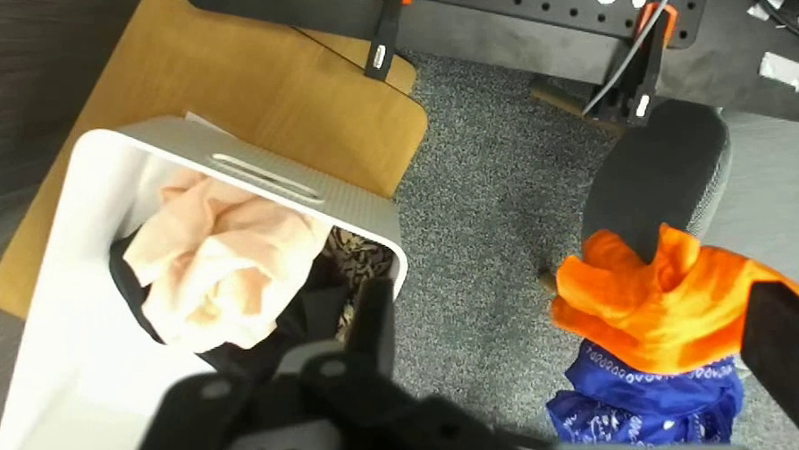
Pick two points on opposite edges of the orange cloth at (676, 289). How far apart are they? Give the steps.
Physical size ≈ 14.0 cm
Edge pixels: (643, 370), (697, 239)
Size in pixels = √((697 - 643)² + (370 - 239)²) = 142 px
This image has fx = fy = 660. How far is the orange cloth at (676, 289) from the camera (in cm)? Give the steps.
Depth = focal length × physical size / size in pixels = 660 × 14.0 / 142 = 65.1 cm
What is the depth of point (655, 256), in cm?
63.1
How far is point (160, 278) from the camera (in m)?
0.638
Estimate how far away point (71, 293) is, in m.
0.636
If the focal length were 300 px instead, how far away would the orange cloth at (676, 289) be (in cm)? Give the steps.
Depth = focal length × physical size / size in pixels = 300 × 14.0 / 142 = 29.6 cm
